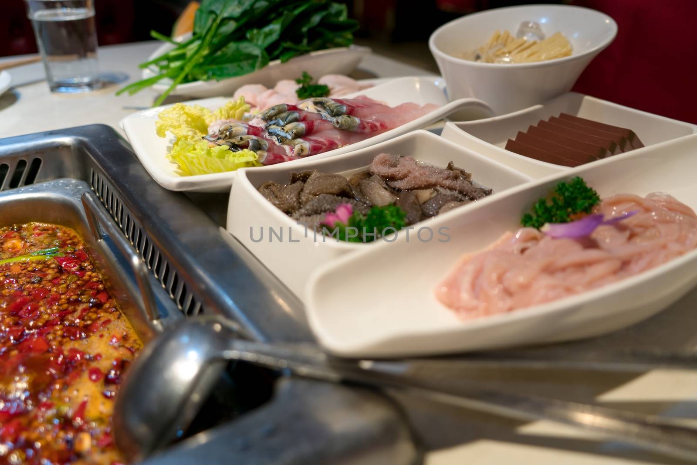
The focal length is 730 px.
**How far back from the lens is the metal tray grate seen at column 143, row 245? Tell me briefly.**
Roughly 46.5cm.

